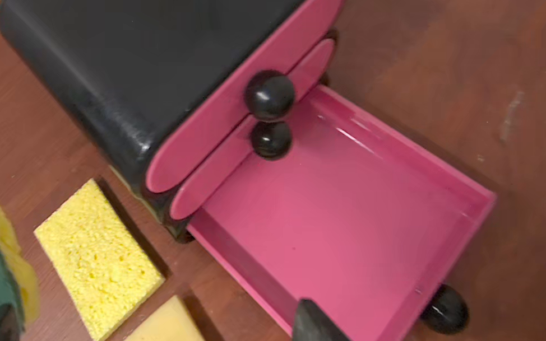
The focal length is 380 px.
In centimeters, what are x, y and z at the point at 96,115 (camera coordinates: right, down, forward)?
(-10.2, -2.9, 20.2)

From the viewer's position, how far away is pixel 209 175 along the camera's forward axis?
0.278 m

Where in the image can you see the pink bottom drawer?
(337,209)

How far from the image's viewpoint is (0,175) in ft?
1.221

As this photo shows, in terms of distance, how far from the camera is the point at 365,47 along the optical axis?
434 millimetres

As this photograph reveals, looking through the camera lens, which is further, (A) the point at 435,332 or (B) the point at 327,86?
(B) the point at 327,86

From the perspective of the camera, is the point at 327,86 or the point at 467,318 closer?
the point at 467,318

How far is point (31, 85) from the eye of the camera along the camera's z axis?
41.3 cm

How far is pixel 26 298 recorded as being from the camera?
15.9cm

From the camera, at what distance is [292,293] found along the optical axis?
1.132 ft

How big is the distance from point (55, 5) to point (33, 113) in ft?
0.760

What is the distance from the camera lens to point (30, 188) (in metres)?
0.367

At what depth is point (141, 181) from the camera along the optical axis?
0.206 m

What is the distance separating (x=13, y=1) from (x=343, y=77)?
1.057 feet

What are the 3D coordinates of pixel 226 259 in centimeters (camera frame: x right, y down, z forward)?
(-4.2, 6.9, 33.4)

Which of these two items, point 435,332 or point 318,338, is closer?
point 318,338

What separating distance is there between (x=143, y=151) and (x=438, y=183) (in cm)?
26.7

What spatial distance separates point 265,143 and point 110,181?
0.187m
